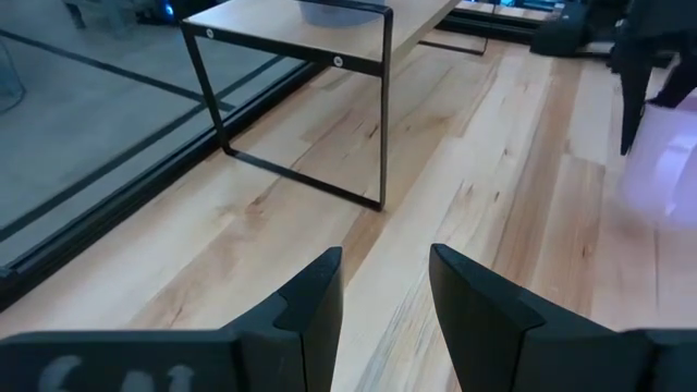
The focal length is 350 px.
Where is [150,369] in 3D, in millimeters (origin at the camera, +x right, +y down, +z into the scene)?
(-21, 17, 36)

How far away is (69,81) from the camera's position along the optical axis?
2.38 meters

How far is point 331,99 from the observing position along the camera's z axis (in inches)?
19.56

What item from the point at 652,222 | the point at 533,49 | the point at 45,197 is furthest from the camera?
the point at 45,197

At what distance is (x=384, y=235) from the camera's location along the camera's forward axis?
32.4 centimetres

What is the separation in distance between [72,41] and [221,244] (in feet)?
11.83

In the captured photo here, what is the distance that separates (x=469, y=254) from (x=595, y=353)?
0.28 meters

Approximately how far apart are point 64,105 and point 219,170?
246.3 centimetres

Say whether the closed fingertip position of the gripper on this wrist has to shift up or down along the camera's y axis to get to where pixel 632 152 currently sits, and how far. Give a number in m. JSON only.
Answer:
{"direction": "up", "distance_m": 0.058}

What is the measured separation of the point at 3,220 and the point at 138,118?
2.706 feet

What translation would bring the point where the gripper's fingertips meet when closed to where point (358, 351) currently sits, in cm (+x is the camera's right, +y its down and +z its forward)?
(-0.5, 8.9, 14.2)

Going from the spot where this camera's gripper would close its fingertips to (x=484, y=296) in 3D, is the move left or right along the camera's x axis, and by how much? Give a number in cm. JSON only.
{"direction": "right", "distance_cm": 1.7}

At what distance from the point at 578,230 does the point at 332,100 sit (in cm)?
33.6

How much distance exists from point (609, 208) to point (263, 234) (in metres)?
0.34

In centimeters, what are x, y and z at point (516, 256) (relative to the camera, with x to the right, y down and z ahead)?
(14.4, 4.9, 30.6)

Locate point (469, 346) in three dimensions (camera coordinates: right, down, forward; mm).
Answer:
(26, 33, 78)

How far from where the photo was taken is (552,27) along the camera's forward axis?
0.59m

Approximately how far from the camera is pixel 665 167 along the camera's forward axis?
26.7 centimetres

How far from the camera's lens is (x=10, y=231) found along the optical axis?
1.45m

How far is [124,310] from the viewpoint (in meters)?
0.28

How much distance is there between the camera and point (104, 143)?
1875 millimetres

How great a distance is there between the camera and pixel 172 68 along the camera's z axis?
8.217 feet

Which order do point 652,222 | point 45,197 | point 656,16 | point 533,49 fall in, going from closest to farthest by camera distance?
point 656,16 < point 652,222 < point 533,49 < point 45,197

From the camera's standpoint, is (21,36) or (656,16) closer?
(656,16)

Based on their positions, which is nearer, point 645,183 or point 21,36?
point 645,183

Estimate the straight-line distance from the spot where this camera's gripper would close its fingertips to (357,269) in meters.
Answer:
0.19

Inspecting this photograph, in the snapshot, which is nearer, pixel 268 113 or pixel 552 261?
pixel 552 261
